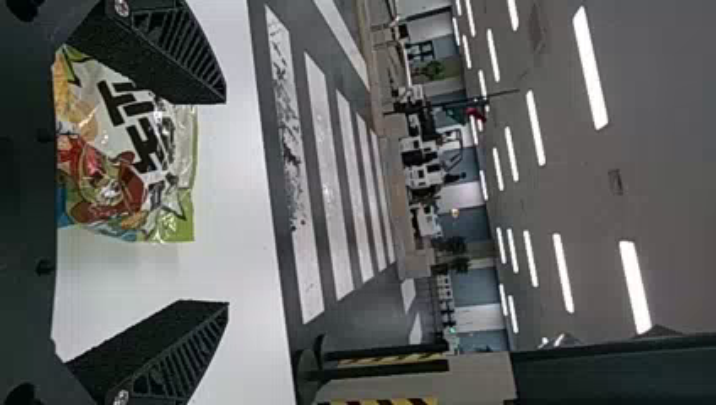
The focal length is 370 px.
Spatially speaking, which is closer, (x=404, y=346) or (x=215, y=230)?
(x=215, y=230)

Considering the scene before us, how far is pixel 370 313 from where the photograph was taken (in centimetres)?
415.7

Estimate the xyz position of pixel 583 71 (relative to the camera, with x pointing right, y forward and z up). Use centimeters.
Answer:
(239.7, 397.1, 141.3)

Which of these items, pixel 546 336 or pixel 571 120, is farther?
pixel 546 336

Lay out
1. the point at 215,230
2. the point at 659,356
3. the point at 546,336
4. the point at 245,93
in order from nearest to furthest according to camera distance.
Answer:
the point at 215,230 < the point at 245,93 < the point at 659,356 < the point at 546,336

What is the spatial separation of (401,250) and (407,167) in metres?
3.129

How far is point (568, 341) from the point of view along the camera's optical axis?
1497 millimetres

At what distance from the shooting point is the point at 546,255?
6.811 metres

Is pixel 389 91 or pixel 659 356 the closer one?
pixel 659 356

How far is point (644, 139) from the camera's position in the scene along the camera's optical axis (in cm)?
300.5

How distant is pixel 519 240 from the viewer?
9.186 meters

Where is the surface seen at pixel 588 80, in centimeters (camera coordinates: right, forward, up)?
(234.6, 379.8, 126.3)

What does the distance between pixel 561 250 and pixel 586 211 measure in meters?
1.512

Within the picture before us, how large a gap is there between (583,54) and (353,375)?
3849mm

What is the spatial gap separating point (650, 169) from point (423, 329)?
6.693 m

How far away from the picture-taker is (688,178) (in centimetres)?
256.3

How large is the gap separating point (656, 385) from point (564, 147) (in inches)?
168.29

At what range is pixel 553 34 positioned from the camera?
15.362 ft

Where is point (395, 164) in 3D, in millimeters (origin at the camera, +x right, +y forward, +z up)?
(657, 7503, 743)

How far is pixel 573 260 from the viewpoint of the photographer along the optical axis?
5322 millimetres

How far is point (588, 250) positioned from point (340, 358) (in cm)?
369.5

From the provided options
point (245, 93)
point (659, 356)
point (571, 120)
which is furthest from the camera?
point (571, 120)

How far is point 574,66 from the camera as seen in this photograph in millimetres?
4163
